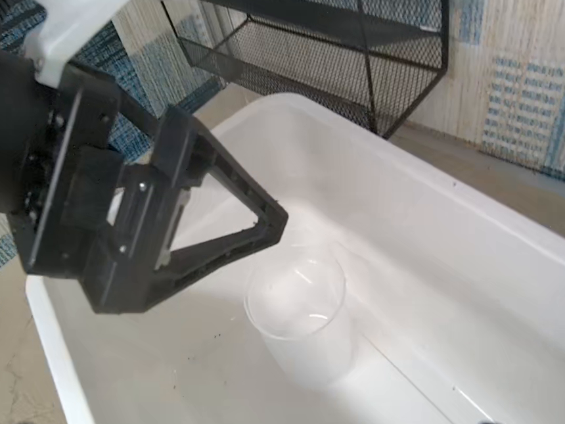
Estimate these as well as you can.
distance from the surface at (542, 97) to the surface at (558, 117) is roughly 1 in
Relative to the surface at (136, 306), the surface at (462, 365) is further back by 8 in.
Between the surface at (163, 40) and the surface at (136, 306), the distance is 25 in.
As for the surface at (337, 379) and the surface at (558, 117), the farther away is the surface at (558, 117).
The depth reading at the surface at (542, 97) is 18 in.
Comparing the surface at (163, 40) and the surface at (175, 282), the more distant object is the surface at (163, 40).
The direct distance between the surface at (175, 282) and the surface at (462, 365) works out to 10 in.
